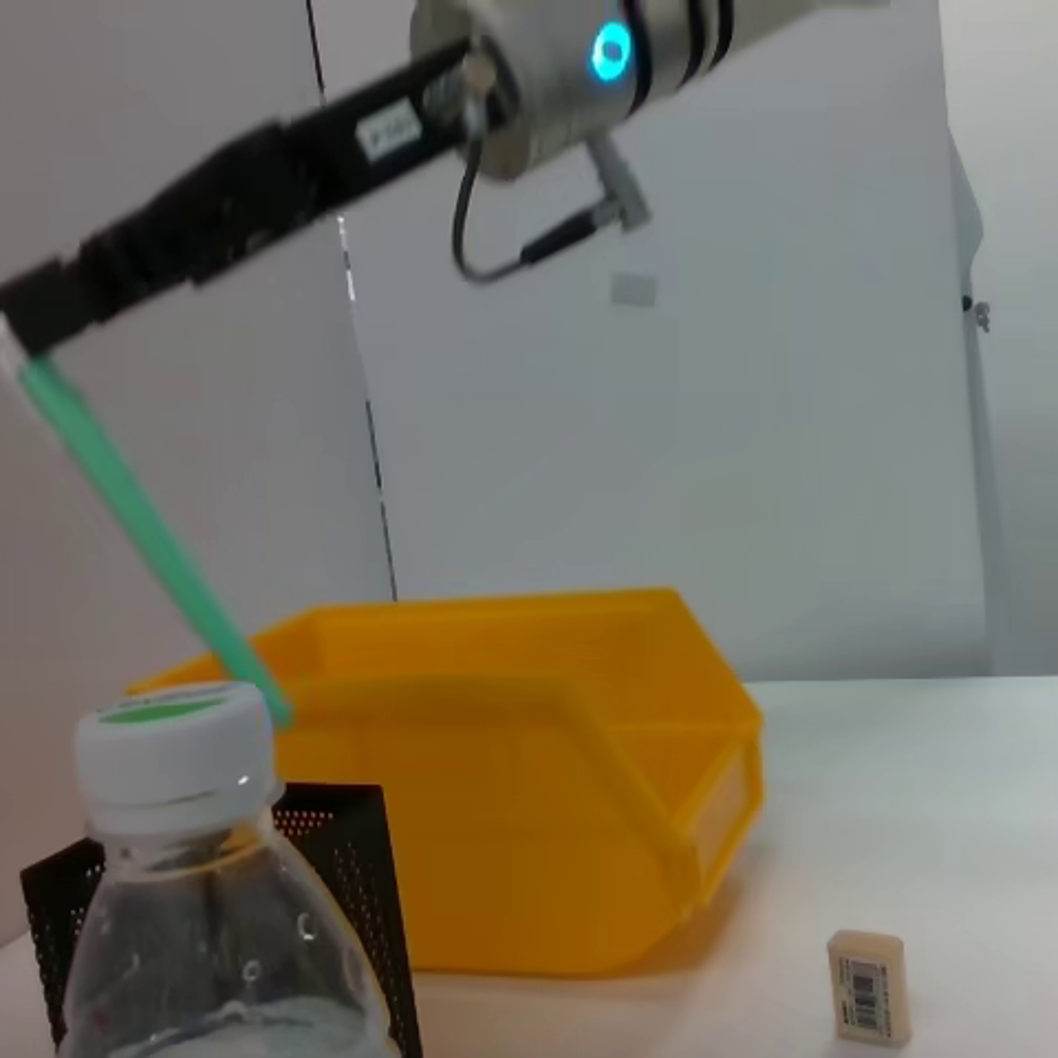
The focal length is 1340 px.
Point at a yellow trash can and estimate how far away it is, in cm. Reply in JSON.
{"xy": [565, 774], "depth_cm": 46.8}
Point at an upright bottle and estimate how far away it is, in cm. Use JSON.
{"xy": [181, 880], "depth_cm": 22.7}
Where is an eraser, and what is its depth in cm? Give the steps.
Location: (867, 984)
Opposite edges: (831, 990), (906, 986)
Size in pixels = √((906 − 831)² + (990 − 986)²) = 75 px
Physical size ≈ 2.4 cm
Distance from the camera = focal length × physical size / size in pixels = 1340 × 2.4 / 75 = 42.9 cm
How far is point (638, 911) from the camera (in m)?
0.476
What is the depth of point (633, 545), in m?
0.894
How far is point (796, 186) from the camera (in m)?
0.825
